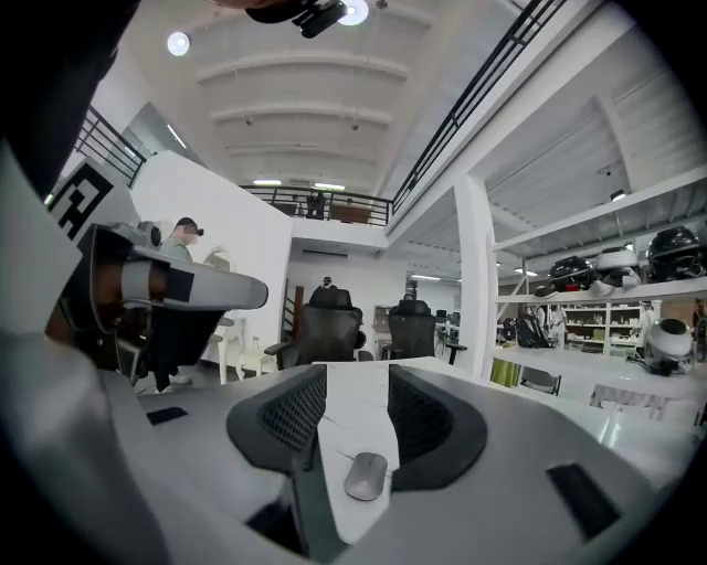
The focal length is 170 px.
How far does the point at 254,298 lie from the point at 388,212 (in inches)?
163.78

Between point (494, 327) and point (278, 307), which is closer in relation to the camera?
point (494, 327)

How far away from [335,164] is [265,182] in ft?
9.828

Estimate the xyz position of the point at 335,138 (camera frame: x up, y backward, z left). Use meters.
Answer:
(4.472, -4.179, 0.602)

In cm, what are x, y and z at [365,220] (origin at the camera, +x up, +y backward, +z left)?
(151.5, -385.1, -24.6)

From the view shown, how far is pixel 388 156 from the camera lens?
3.984 meters

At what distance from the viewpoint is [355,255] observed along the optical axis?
4.641 metres

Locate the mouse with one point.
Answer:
[366,476]

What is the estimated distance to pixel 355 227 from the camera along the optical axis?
3.558 m

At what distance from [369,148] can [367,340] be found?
5727 millimetres

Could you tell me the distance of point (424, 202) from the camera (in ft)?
6.686

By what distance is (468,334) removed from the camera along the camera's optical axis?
1.163 meters

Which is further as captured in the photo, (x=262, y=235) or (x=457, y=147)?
(x=262, y=235)

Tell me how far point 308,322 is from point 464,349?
49.82 inches

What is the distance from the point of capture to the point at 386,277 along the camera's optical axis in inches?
186.76

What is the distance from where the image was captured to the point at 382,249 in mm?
3907

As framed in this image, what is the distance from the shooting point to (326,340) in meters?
1.255

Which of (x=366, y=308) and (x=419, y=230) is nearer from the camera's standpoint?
(x=419, y=230)

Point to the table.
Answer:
(359, 414)
